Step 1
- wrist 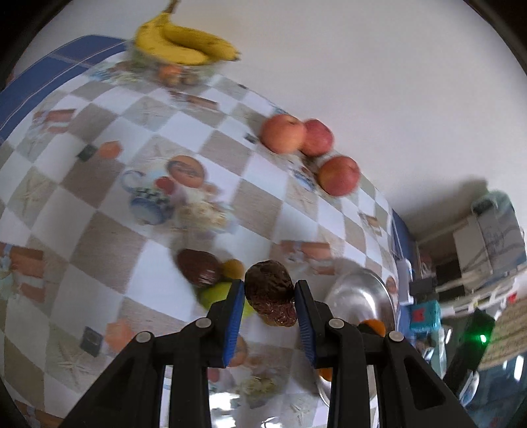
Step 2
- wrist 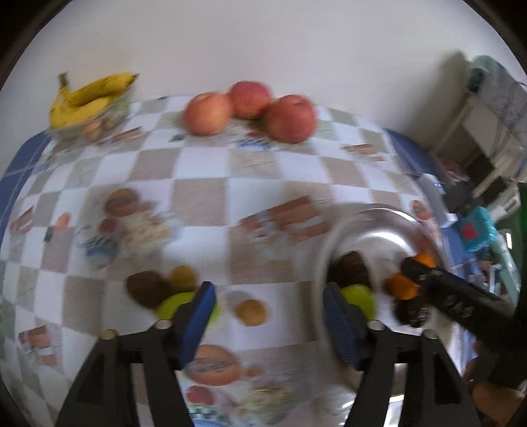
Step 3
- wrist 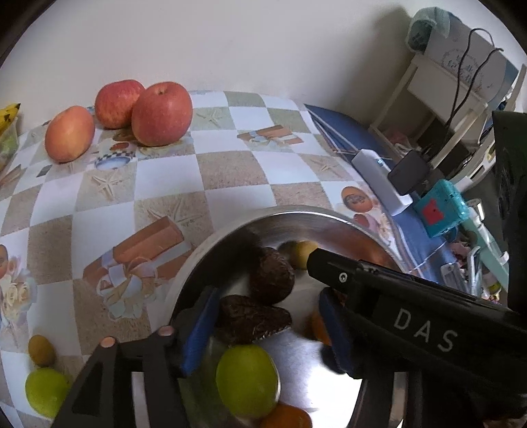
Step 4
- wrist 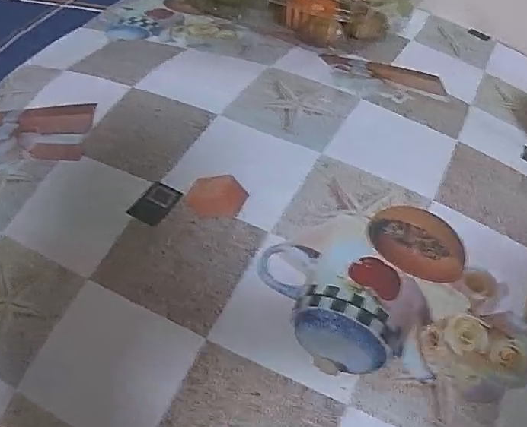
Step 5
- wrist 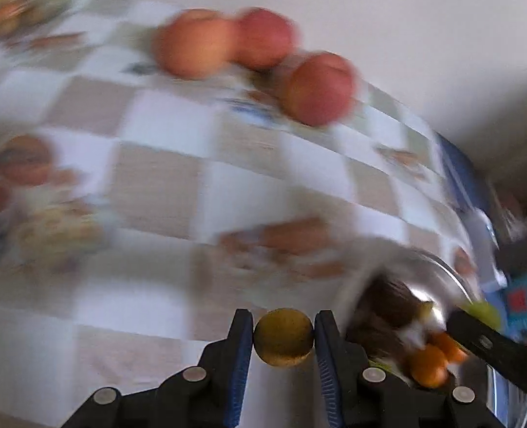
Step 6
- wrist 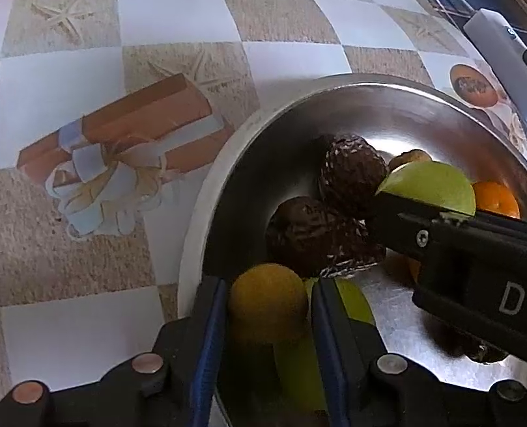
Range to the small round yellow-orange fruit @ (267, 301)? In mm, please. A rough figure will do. 117 mm
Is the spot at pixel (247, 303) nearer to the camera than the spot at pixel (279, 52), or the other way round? the spot at pixel (247, 303)
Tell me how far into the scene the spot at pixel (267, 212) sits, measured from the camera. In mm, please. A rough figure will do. 174 mm
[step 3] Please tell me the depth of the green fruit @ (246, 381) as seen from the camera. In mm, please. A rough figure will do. 89 mm
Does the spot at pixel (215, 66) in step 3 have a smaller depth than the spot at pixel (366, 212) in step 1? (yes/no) yes
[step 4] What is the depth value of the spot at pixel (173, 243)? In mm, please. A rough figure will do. 224 mm
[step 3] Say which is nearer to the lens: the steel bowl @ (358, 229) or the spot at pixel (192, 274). the spot at pixel (192, 274)
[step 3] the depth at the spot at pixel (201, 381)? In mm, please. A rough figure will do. 101 mm
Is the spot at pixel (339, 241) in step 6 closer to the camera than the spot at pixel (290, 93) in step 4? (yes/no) yes
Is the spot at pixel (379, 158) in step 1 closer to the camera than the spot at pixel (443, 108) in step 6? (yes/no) no
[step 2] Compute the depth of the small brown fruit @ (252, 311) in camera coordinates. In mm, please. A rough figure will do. 155 mm
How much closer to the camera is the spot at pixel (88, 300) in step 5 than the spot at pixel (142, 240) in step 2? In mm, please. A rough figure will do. 41 mm
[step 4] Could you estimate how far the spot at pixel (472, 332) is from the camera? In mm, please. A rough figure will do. 199 mm
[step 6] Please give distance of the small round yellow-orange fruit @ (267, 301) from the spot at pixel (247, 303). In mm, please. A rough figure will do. 6 mm
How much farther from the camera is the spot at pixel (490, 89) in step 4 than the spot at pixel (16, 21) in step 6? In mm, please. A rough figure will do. 162 mm
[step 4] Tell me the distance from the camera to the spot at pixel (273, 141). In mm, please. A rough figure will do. 268 mm
